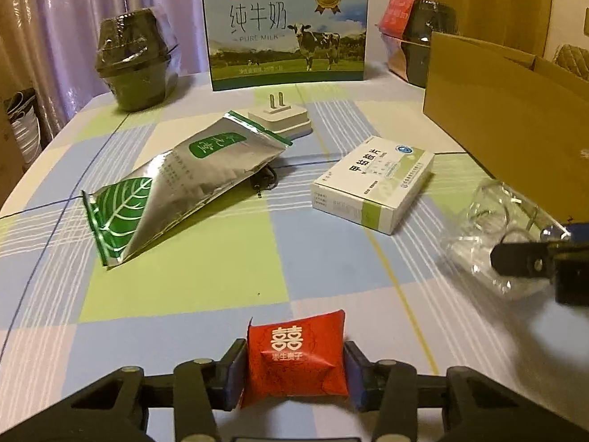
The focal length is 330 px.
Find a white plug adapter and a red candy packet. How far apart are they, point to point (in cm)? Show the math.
White plug adapter: pixel (291, 122), depth ≈ 34.6 cm
Red candy packet: pixel (294, 358), depth ≈ 13.4 cm
Gap in the image plane ≈ 19.7 cm
Depth gap = 34.6 − 13.4 = 21.2 cm
Distance = √(gap in the image plane² + depth gap²) = √(19.7² + 21.2²) = 28.9 cm
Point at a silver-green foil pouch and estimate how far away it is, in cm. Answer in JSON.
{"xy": [132, 211], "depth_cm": 23.3}
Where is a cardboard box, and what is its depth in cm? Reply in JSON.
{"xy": [542, 128], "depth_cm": 21.3}
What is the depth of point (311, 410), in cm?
15.3
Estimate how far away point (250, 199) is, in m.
0.280
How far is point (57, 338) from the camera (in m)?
0.180
